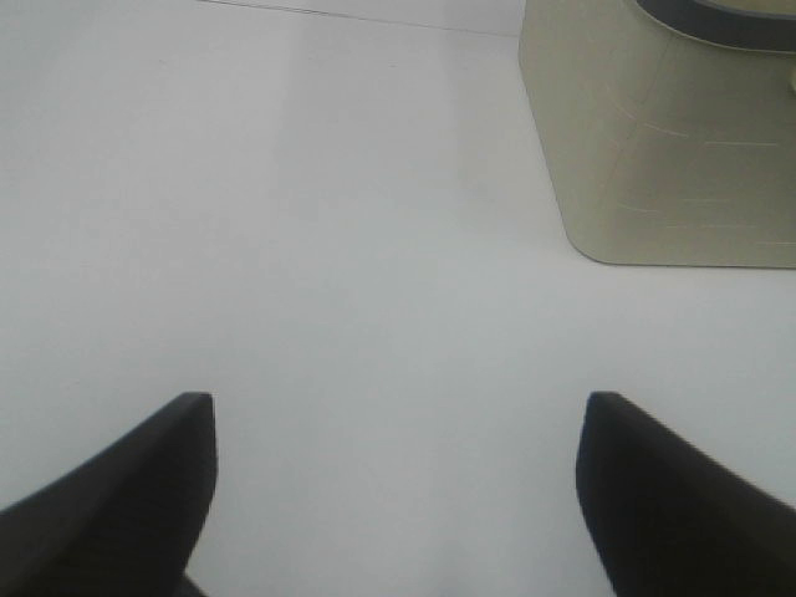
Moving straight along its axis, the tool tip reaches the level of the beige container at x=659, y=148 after 0.275 m.
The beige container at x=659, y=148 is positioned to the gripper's right.
